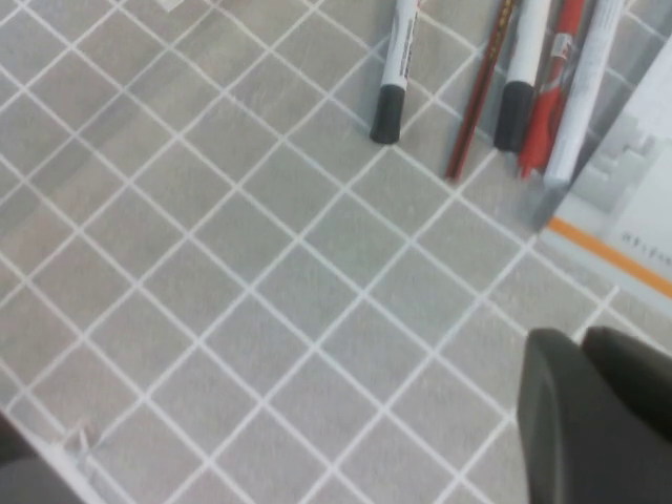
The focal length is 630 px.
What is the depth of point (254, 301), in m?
0.337
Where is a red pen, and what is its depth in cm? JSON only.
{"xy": [547, 114], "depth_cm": 35.2}
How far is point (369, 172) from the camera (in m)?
0.357
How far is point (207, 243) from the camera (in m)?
0.349
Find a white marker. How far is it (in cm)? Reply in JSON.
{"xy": [521, 78], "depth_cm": 35.6}
